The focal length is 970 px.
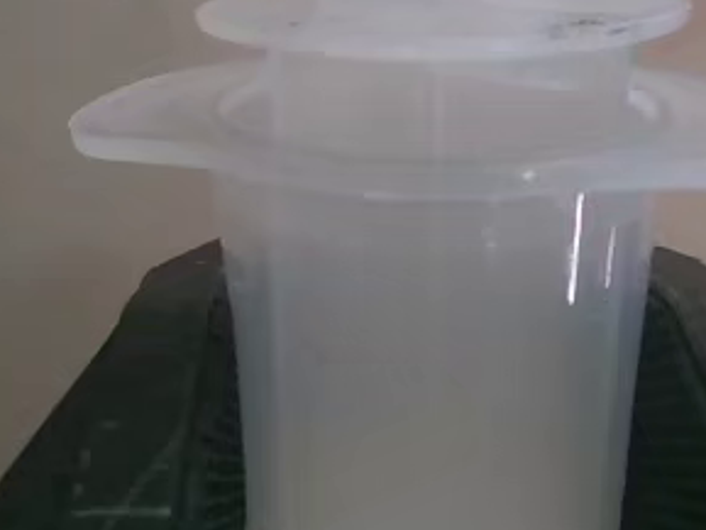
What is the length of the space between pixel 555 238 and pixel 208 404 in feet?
0.09

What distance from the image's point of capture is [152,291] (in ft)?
0.26

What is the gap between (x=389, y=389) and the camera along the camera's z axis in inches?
3.06

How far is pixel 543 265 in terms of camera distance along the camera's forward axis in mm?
73

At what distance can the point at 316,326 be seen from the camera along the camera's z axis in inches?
3.06

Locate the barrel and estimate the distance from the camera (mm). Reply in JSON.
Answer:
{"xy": [428, 477], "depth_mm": 79}

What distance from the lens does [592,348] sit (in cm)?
7.6

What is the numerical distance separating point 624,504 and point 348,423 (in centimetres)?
2.5

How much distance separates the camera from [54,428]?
0.07 meters

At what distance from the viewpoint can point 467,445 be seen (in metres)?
0.08

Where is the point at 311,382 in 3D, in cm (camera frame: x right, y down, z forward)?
(-0.3, 0.9, 7.9)

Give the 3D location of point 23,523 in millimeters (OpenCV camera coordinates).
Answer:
(-21, 17, 63)

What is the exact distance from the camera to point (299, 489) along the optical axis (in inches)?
3.22
